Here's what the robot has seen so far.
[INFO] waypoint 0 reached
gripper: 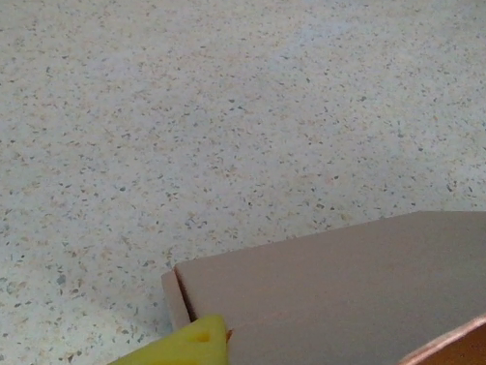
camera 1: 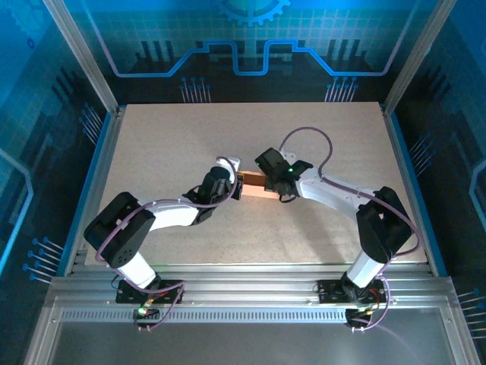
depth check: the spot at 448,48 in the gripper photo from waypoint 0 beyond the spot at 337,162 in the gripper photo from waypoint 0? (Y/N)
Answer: Y
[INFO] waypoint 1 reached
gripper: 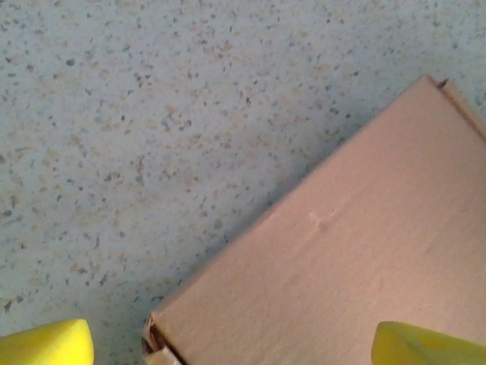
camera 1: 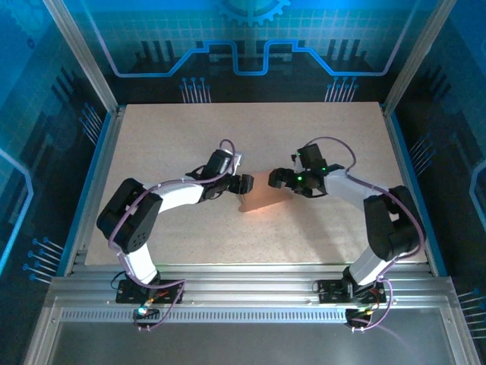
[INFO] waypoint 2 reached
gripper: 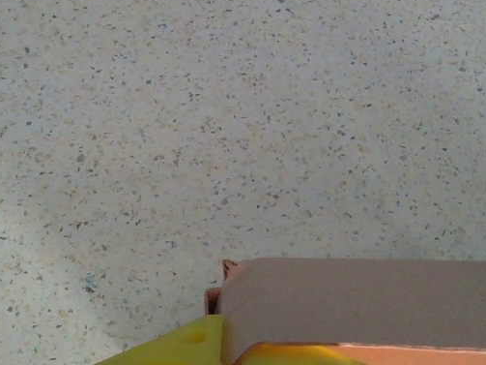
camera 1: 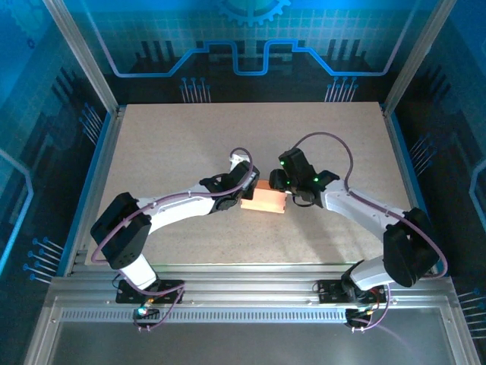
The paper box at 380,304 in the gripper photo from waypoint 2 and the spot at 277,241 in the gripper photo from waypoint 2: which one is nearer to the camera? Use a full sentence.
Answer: For the paper box at 380,304 in the gripper photo from waypoint 2 versus the spot at 277,241 in the gripper photo from waypoint 2, closer to the camera is the paper box at 380,304 in the gripper photo from waypoint 2.
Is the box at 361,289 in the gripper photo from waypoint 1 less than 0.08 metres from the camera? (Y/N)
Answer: N
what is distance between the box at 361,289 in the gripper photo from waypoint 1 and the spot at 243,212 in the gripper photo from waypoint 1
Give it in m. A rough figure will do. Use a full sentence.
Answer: Going straight from the box at 361,289 in the gripper photo from waypoint 1 to the spot at 243,212 in the gripper photo from waypoint 1 covers 0.06 metres.
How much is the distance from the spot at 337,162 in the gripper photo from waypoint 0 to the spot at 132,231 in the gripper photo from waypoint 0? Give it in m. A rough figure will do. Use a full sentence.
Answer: The distance from the spot at 337,162 in the gripper photo from waypoint 0 to the spot at 132,231 in the gripper photo from waypoint 0 is 0.14 metres.
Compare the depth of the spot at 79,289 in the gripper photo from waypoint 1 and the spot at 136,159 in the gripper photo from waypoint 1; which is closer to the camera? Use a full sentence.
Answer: The nearer to the camera, of the spot at 79,289 in the gripper photo from waypoint 1 and the spot at 136,159 in the gripper photo from waypoint 1, is the spot at 79,289 in the gripper photo from waypoint 1.
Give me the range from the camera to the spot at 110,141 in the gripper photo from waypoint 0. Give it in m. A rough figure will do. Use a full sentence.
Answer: The depth at the spot at 110,141 in the gripper photo from waypoint 0 is 0.24 metres.
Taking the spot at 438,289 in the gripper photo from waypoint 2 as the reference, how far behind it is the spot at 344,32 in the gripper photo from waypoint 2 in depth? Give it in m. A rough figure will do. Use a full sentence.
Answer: How much farther the spot at 344,32 in the gripper photo from waypoint 2 is than the spot at 438,289 in the gripper photo from waypoint 2 from the camera: 0.16 metres.
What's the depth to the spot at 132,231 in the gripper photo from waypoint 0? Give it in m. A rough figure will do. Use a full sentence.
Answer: The range from the camera to the spot at 132,231 in the gripper photo from waypoint 0 is 0.21 metres.
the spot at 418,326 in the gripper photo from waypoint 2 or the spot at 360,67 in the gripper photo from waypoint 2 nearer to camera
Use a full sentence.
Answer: The nearer to the camera, of the spot at 418,326 in the gripper photo from waypoint 2 and the spot at 360,67 in the gripper photo from waypoint 2, is the spot at 418,326 in the gripper photo from waypoint 2.
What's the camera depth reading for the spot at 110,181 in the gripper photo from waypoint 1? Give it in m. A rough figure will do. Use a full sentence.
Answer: Measured from the camera, the spot at 110,181 in the gripper photo from waypoint 1 is 0.14 metres away.
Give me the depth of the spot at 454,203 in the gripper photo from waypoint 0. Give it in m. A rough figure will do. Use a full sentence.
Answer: Seen from the camera, the spot at 454,203 in the gripper photo from waypoint 0 lies at a depth of 0.26 metres.
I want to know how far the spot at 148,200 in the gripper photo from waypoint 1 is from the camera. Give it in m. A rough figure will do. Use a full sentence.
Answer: The spot at 148,200 in the gripper photo from waypoint 1 appears at a camera distance of 0.15 metres.
